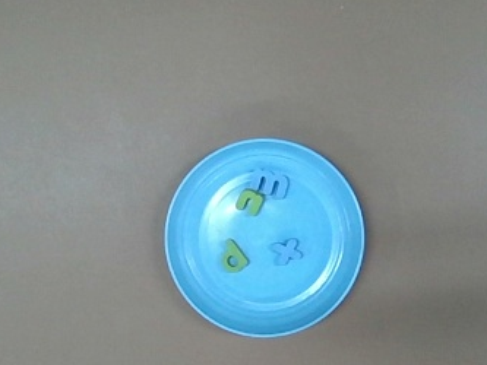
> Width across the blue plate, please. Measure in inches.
7.9 inches
